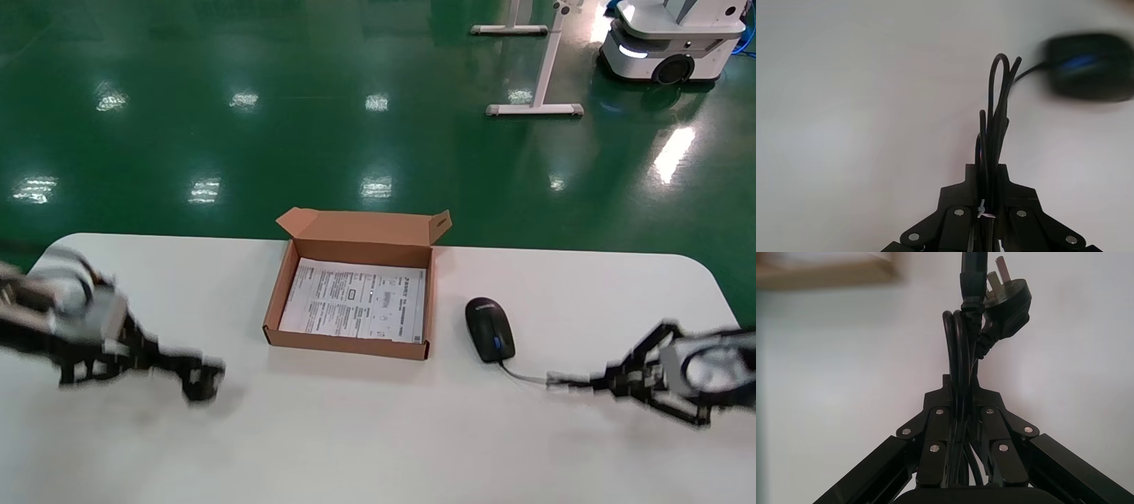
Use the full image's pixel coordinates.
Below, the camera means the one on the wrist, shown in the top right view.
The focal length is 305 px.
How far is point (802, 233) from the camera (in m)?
0.199
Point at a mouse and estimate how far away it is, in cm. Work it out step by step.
Location: (1092, 67)
Endpoints: (1089, 100), (1092, 33)
Size in pixels = sqrt((1092 - 1089)^2 + (100 - 33)^2) = 67 px
Actual size: about 5.5 cm
Depth = focal length * actual size / size in pixels = 305 * 5.5 / 67 = 25.0 cm
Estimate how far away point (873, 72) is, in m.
0.220
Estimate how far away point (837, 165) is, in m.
0.208
